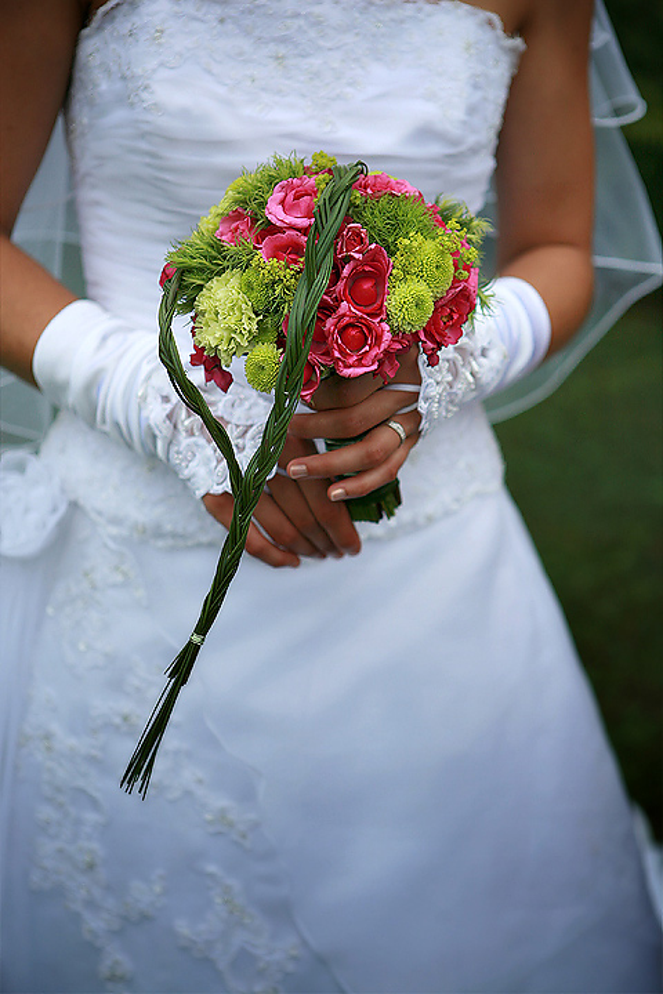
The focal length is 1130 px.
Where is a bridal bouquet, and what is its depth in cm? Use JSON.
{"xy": [304, 323], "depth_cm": 62.8}
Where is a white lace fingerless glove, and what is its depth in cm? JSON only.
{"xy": [141, 396], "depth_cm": 78.2}
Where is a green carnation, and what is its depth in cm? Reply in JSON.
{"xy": [224, 318], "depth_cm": 65.9}
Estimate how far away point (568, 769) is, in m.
0.941
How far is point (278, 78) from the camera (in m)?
0.809
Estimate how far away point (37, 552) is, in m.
0.858
